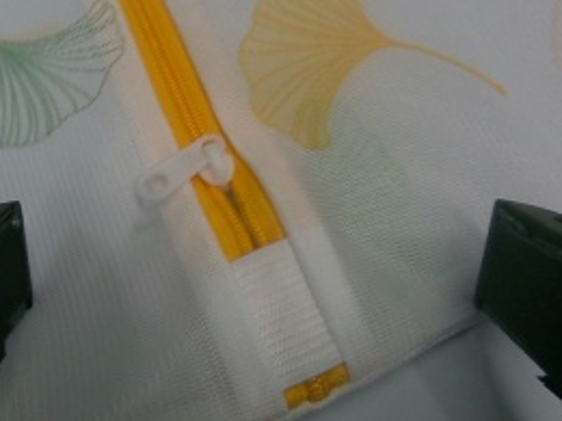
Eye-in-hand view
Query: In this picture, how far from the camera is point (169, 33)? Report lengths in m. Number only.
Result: 0.116
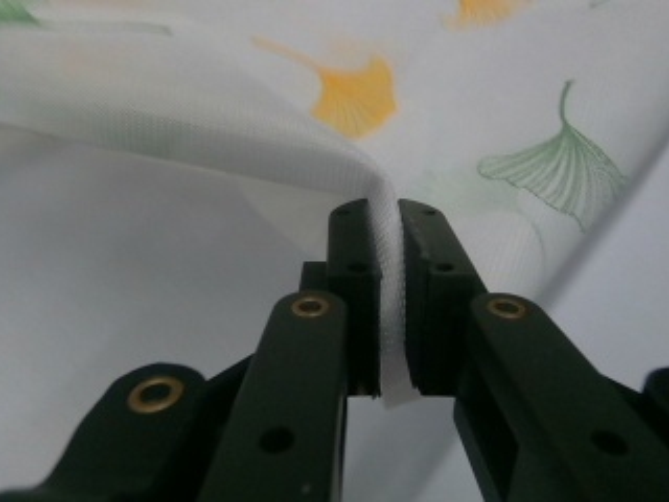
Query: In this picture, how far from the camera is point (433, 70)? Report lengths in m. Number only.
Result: 0.206
